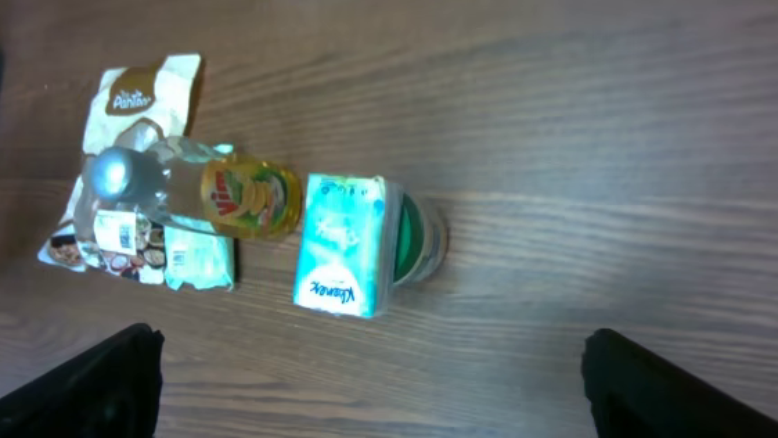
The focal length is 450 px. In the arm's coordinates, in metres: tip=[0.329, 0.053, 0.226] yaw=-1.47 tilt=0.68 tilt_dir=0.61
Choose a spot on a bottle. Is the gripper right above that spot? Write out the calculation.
Bottle: at (204, 190)
Where the gripper would land: (508, 285)
Offset right in the picture ≈ -0.174 m
Offset up in the picture ≈ 0.060 m
Picture right, in the arm's axes = (cos(yaw), sin(yaw)) = (cos(-1.47), sin(-1.47)) = (0.101, -0.995)
Picture up, in the arm's axes = (-sin(yaw), cos(yaw)) = (0.995, 0.101)
Move = offset right × picture right + offset up × picture up = -0.174 × (0.101, -0.995) + 0.060 × (0.995, 0.101) = (0.042, 0.179) m
New position = tip + move = (0.329, 0.053) + (0.042, 0.179) = (0.371, 0.232) m
Length of the move = √(0.042² + 0.179²) = 0.184 m
Lined up (within 0.02 m)? 0.184 ≥ 0.02, so no
